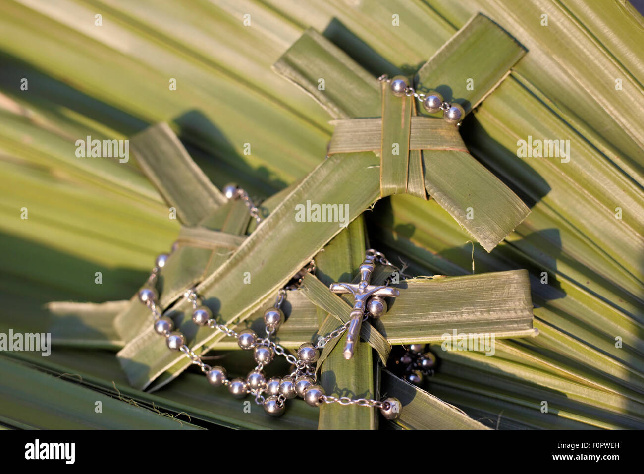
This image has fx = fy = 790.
The span of the metal crucifix at x=364, y=299 from edge to edge is 0.020m.
In real life, the metal crucifix at x=364, y=299 is about 0.037m long.
Going straight from the woven palm cross at x=411, y=133 to the metal crucifix at x=364, y=299 covers 0.058m.
Measured from the camera, the woven palm cross at x=411, y=133 is 0.269m away.
